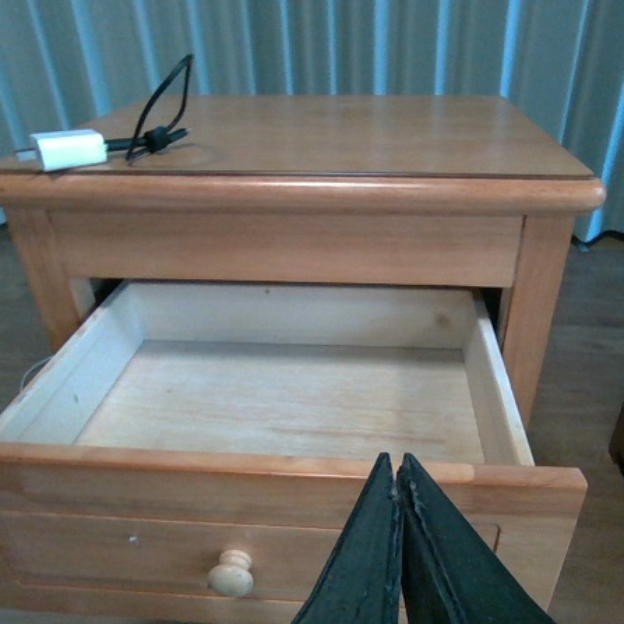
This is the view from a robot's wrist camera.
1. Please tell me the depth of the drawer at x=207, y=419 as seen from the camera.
18.8 inches
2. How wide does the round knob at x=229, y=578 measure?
0.9 inches
